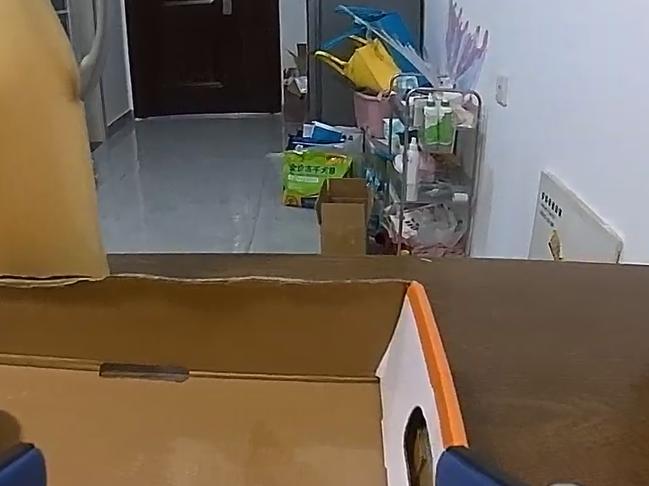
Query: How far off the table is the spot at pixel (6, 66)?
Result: 18.7 cm
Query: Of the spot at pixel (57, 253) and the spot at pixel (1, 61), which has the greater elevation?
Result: the spot at pixel (1, 61)
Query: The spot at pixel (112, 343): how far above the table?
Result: 1.8 cm
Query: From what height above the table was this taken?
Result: 21.6 cm
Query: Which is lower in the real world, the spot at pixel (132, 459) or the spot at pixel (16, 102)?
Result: the spot at pixel (132, 459)
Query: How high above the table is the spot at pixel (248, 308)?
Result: 4.7 cm
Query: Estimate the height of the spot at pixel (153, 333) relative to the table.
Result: 2.7 cm
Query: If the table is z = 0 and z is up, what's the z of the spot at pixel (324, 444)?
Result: 0.0 cm
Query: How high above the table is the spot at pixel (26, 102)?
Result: 16.1 cm
